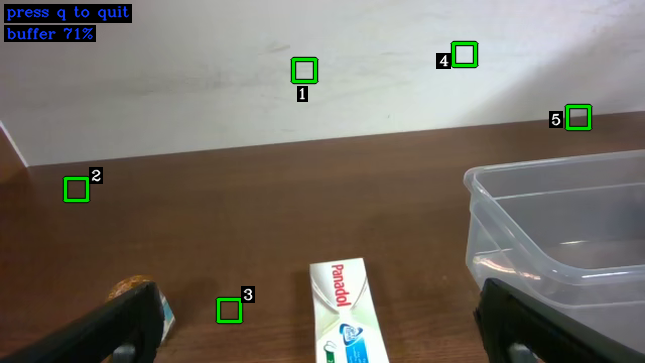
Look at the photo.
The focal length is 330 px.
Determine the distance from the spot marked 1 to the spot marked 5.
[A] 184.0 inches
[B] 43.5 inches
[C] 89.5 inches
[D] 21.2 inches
D
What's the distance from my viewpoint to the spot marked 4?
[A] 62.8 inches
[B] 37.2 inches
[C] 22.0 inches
C
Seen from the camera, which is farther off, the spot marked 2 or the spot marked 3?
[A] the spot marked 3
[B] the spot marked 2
B
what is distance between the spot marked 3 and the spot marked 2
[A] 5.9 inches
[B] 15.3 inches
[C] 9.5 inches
B
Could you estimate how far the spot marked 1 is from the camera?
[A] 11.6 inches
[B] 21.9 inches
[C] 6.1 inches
B
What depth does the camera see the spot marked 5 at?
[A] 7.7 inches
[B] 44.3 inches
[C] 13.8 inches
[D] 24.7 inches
D
